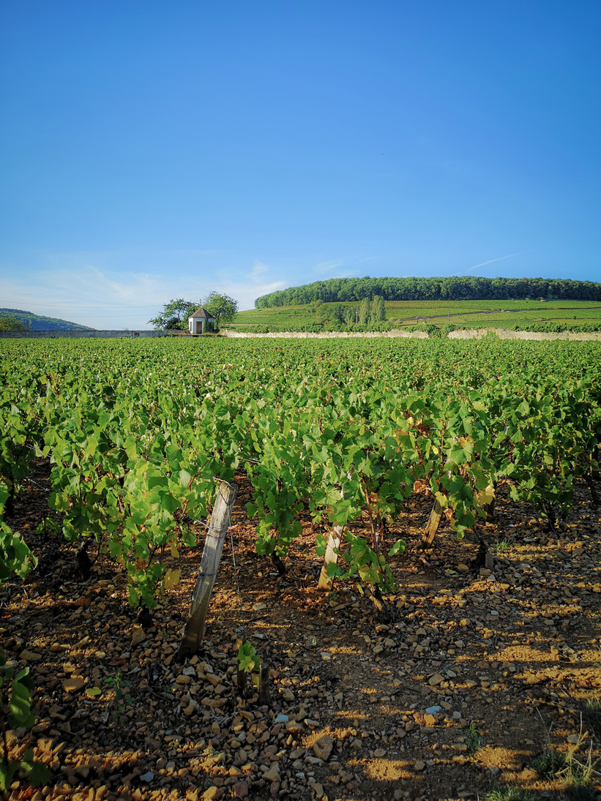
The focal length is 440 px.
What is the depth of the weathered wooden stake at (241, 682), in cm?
292.2
